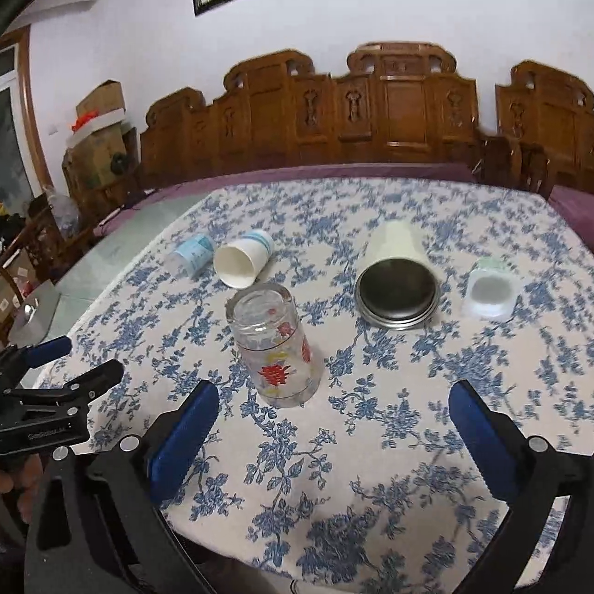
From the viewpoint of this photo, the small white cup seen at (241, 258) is 0.381 meters away.
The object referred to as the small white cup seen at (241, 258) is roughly 0.096 meters long.
